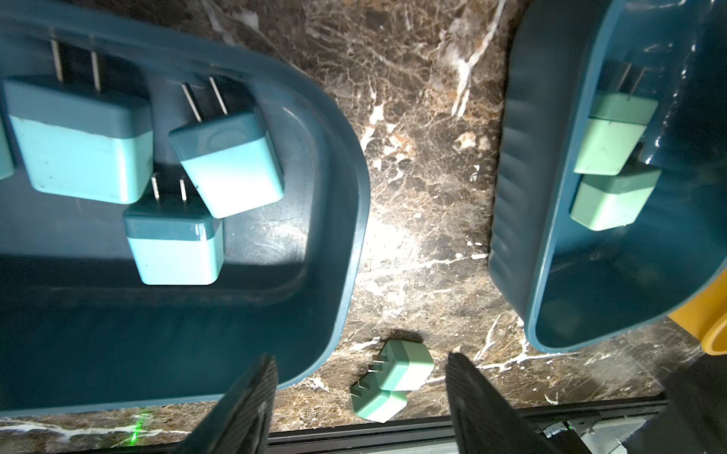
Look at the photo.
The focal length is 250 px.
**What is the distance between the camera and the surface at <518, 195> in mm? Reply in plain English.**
Looking through the camera, the surface at <518, 195> is about 159 mm away.

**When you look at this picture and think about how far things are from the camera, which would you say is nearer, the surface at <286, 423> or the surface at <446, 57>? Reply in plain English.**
Out of the surface at <286, 423> and the surface at <446, 57>, closest to the camera is the surface at <446, 57>.

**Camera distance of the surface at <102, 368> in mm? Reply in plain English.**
The camera sees the surface at <102, 368> at a depth of 140 mm.

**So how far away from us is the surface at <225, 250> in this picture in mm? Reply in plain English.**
The camera depth at the surface at <225, 250> is 171 mm.

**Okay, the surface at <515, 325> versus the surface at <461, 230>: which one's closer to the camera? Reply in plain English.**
The surface at <515, 325> and the surface at <461, 230> differ in depth, and the closer of them is the surface at <461, 230>.

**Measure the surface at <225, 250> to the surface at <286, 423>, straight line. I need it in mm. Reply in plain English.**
The straight-line distance between the surface at <225, 250> and the surface at <286, 423> is 224 mm.

